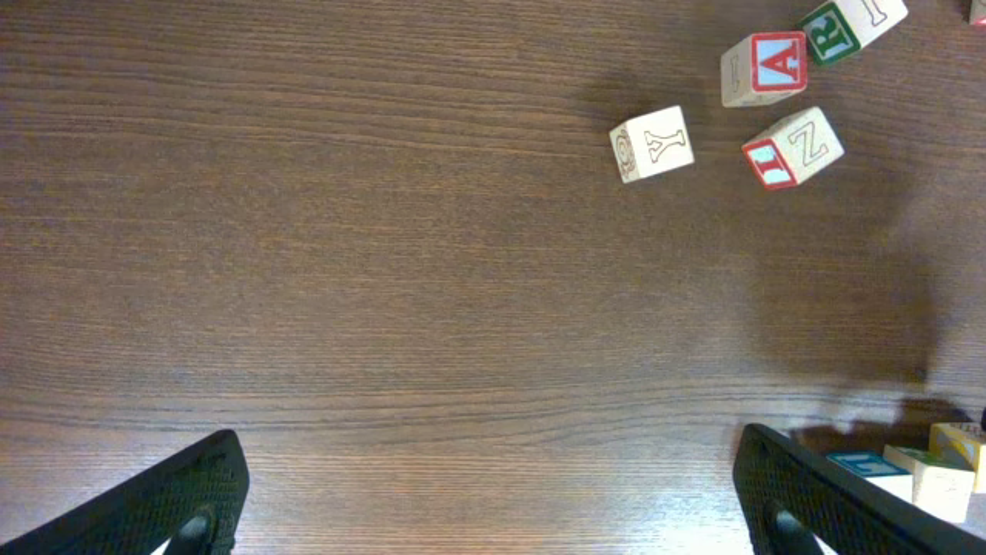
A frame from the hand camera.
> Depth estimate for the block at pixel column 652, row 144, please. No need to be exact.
Approximately 26 centimeters
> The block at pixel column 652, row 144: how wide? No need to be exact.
Approximately 4 centimeters
